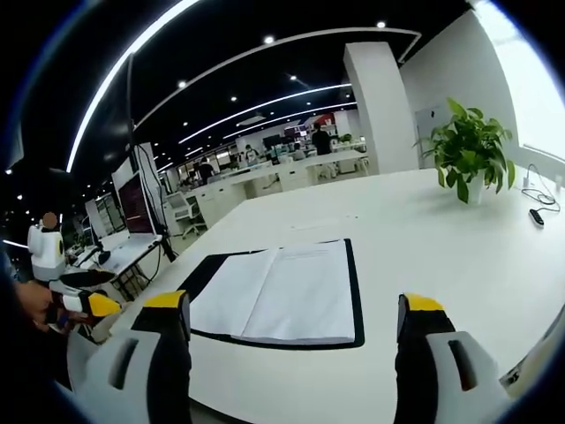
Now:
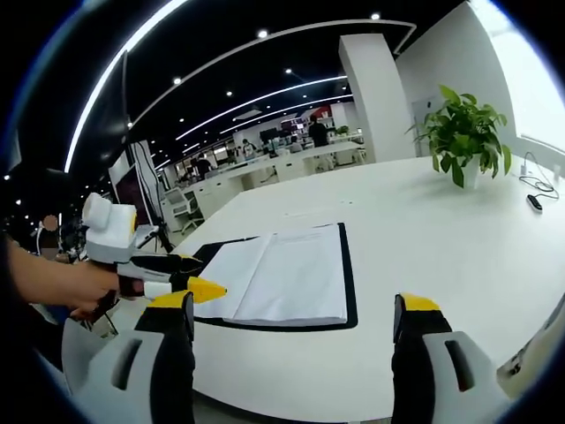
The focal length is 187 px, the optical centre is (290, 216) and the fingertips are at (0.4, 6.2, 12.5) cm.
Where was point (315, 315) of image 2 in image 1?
[324, 335]
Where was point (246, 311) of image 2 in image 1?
[255, 328]
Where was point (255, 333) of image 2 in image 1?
[264, 350]
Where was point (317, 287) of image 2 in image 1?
[325, 305]
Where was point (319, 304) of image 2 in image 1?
[327, 323]
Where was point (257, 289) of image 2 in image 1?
[265, 306]
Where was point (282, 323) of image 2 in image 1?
[291, 342]
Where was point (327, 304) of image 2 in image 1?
[335, 323]
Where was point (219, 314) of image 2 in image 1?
[226, 330]
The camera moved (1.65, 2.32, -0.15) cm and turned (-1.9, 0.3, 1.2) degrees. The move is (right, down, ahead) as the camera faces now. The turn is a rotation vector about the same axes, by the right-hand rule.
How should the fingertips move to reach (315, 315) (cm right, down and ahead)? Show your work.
In image 1: (324, 335)
Lens distortion: too large to triangulate
Depth ≈ 24.3 cm
Right of the camera ≈ 3.7 cm
Down from the camera ≈ 14.4 cm
From the fingertips = (right, down, depth) − fingertips = (3.7, 14.4, 24.3) − (0.4, 6.2, 12.5) = (3.3, 8.2, 11.8) cm
If I closed now, would that point be between the fingertips? no
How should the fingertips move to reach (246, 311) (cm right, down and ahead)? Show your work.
In image 1: (255, 328)
Lens distortion: significant, but it mostly cancels in the depth
With the camera's turn undone = (255, 328) rotated by (1.9, -0.3, -1.2) degrees = (257, 321)
Disparity in x = 257 − 246 = 11 px
Pixels from centre = 257 − 290 = -33 px
Depth = (focal length × move right − pixels from centre × move ahead) ÷ disparity = (187 × 1.65 − (-33) × (-0.15)) ÷ 11 = (308.55 − 4.95) ÷ 11 = 303.6 ÷ 11 = 27.6 cm
Right of the camera ≈ -7.2 cm
Down from the camera ≈ 15.7 cm
From the fingertips = (right, down, depth) − fingertips = (-7.2, 15.7, 27.6) − (0.4, 6.2, 12.5) = (-7.6, 9.5, 15.1) cm
If I closed now, would that point be between the fingertips? no
